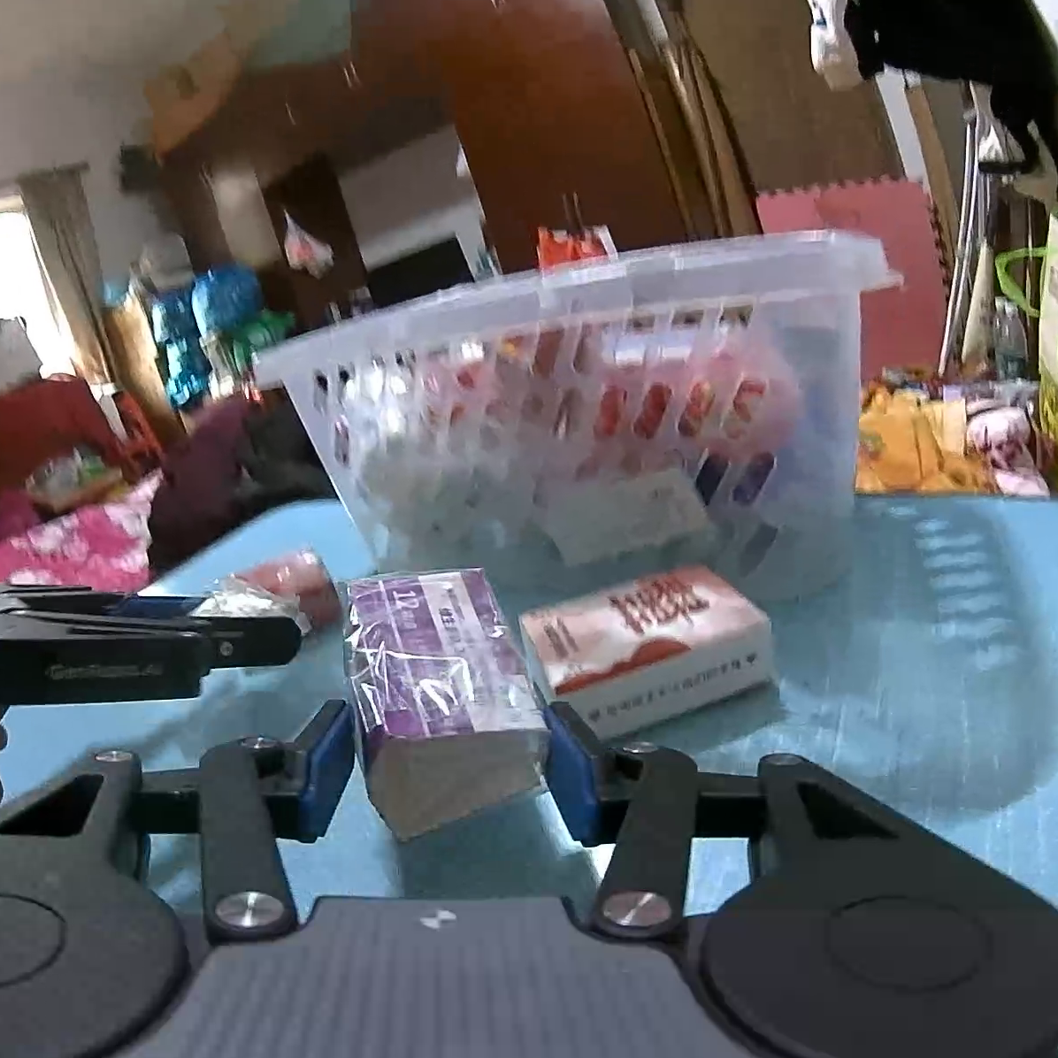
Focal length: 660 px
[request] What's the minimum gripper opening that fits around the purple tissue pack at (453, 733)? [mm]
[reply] 34 millimetres
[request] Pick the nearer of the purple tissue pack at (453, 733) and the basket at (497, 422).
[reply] the purple tissue pack
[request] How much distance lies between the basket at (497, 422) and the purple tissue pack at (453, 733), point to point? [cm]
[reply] 16.2 centimetres
